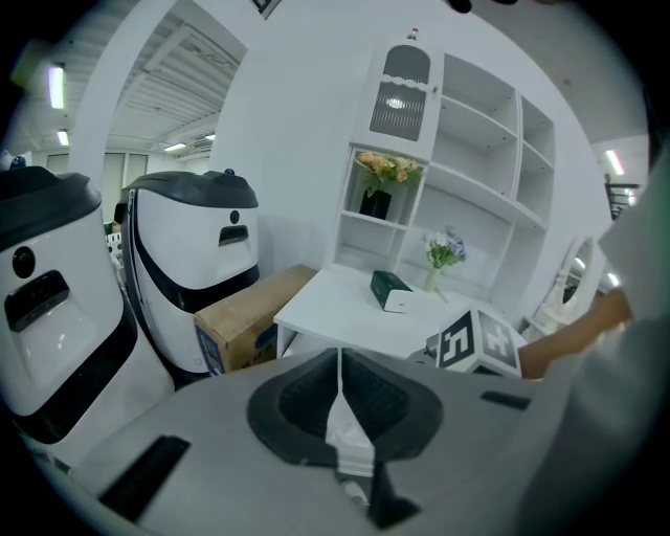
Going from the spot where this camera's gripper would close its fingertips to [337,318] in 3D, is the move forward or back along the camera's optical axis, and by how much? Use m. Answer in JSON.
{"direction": "forward", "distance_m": 0.279}

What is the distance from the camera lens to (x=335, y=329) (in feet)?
1.145

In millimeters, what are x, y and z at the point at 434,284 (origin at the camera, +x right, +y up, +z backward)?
(484, -82, -699)

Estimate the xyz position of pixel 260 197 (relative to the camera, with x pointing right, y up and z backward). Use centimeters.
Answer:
(-49.1, 45.4, -91.3)

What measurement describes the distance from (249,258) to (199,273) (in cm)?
28.2

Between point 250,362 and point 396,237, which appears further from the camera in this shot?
point 396,237

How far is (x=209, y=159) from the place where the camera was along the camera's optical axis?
91.0 centimetres

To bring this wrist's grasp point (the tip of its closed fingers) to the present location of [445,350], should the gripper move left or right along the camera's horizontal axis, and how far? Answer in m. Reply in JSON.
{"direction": "right", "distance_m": 0.108}

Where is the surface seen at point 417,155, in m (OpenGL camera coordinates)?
(0.289, 0.401, -0.458)

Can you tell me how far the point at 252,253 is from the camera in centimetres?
74.0

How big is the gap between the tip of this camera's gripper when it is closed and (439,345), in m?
0.124

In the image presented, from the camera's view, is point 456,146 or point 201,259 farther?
point 456,146

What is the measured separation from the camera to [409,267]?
2.716 feet

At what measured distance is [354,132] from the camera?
47.7 cm

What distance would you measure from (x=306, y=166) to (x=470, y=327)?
0.974 metres

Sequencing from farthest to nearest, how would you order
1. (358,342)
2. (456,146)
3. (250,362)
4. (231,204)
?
(456,146), (231,204), (250,362), (358,342)

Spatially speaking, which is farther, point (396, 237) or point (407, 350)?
point (396, 237)

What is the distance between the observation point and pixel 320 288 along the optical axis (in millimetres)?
517

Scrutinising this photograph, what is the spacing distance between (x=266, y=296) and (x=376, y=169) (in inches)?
23.70

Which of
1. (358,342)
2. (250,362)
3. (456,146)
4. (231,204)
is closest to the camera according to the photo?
(358,342)

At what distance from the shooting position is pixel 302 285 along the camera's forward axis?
0.691m

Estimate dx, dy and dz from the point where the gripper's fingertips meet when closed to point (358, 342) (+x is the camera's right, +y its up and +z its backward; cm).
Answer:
(4.0, -11.0, -21.2)

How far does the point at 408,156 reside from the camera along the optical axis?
0.467m

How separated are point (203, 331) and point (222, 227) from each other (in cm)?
37.0

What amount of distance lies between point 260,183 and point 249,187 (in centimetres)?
32.1

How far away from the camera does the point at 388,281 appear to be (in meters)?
0.499

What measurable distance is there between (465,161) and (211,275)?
128.7cm
